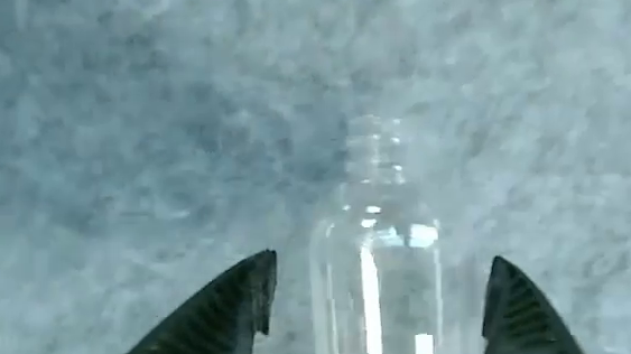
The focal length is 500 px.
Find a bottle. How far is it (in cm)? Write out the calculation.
Pixel: (392, 313)
Edges: (311, 278), (476, 278)
Apparent span = 476 − 311 = 165 px
Physical span ≈ 5.0 cm
Depth = focal length × physical span / apparent span = 500 × 5.0 / 165 = 15.2 cm
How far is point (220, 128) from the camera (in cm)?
13.5
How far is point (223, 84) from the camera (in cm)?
13.3
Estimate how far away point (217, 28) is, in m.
0.131
